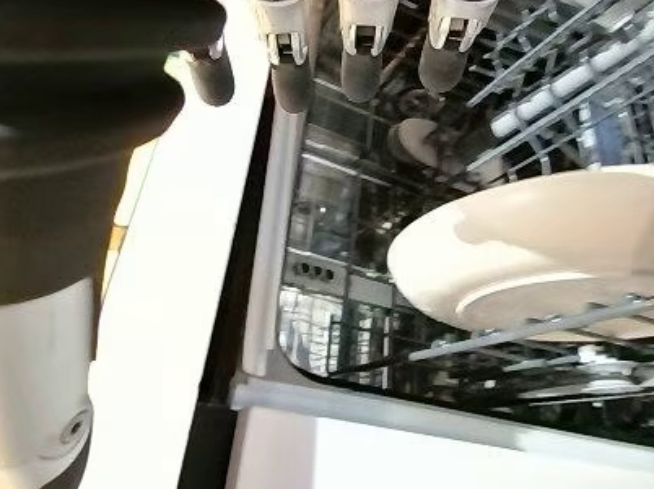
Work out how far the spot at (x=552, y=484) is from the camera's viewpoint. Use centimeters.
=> 27.8
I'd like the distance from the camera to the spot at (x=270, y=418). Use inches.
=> 8.7
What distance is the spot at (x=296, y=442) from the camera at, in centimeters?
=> 22.1
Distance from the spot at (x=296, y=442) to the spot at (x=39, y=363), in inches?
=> 6.8
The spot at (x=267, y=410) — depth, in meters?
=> 0.222
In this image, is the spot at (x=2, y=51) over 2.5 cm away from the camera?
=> Yep
